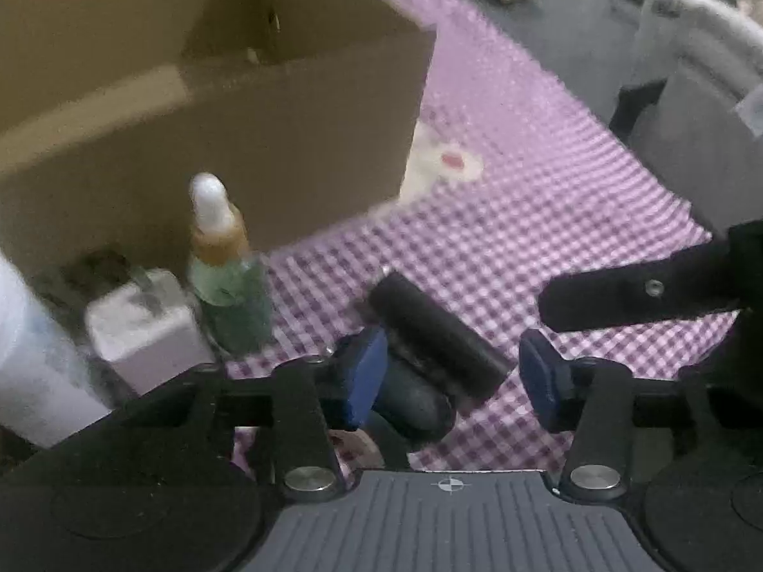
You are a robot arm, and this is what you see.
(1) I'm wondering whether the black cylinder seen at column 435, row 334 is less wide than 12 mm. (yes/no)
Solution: no
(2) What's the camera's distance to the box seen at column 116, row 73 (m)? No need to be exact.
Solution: 0.29 m
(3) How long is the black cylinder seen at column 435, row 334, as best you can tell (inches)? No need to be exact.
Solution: 3 in
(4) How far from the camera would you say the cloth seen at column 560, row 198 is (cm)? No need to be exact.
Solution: 31 cm
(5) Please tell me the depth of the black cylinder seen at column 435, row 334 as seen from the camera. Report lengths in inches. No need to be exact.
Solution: 9 in
